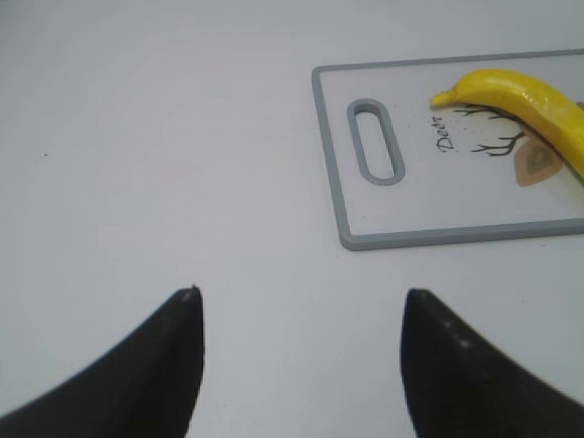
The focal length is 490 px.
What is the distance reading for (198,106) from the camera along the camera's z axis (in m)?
0.497

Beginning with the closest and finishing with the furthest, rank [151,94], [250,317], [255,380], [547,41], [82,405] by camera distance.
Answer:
[82,405]
[255,380]
[250,317]
[151,94]
[547,41]

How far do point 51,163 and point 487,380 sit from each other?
0.456 metres

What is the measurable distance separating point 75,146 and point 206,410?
0.281m

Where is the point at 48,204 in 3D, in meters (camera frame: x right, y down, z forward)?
(-0.208, -0.013, 0.425)

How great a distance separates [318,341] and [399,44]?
362mm

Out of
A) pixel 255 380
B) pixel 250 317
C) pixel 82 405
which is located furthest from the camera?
pixel 250 317

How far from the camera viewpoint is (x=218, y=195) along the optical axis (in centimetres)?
42.9

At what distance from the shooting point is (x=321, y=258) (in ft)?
1.284

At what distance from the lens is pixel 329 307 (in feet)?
1.203

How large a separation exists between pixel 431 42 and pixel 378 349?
368 mm

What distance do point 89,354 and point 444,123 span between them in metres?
0.362

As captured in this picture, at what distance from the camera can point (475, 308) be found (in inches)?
14.36

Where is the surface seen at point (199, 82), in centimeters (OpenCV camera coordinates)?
(-9.8, -14.5, 51.9)

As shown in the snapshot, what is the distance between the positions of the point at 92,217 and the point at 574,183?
1.344 ft

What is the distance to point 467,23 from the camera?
573 mm

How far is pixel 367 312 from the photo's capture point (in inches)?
14.31

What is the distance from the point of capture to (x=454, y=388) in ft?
0.302

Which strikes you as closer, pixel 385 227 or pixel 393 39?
pixel 385 227

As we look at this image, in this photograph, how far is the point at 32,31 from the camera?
0.578 meters

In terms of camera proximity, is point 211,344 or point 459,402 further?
point 211,344

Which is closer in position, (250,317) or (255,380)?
(255,380)

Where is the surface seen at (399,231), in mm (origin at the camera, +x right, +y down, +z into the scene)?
(87, 10, 399)
